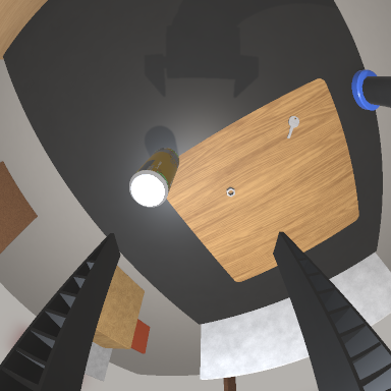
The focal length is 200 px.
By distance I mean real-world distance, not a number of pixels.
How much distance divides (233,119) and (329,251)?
1.495 feet

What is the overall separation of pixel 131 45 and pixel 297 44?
301 mm

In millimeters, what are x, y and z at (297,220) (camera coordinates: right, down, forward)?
(240, 59, 415)

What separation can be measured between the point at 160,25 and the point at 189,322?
92.66 inches

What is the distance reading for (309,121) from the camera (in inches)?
12.39

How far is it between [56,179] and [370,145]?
1.62m

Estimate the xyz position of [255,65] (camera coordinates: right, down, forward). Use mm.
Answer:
(104, -226, 278)

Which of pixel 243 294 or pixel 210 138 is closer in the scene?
pixel 210 138

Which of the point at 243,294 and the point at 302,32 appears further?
the point at 243,294

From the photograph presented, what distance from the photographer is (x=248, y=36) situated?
0.25m

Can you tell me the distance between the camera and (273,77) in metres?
0.28

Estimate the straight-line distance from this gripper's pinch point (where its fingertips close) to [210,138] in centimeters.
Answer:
27.2

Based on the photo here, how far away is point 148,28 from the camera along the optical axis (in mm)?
252

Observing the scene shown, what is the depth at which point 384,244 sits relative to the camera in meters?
1.34

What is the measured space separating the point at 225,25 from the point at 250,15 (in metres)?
0.05

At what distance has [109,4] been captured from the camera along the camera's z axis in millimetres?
221

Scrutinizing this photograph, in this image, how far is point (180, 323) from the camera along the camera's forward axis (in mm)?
1889

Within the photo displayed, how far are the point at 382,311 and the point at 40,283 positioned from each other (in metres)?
3.11

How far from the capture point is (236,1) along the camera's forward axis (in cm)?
22.0

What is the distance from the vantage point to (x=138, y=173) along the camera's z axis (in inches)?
9.34

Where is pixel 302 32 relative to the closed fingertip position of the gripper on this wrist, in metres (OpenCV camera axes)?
(0.194, -0.332, 0.129)

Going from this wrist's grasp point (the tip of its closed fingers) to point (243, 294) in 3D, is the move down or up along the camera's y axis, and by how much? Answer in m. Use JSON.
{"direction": "down", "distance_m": 0.281}

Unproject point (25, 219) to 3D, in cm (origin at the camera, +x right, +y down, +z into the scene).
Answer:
(-138.4, 19.4, 117.3)
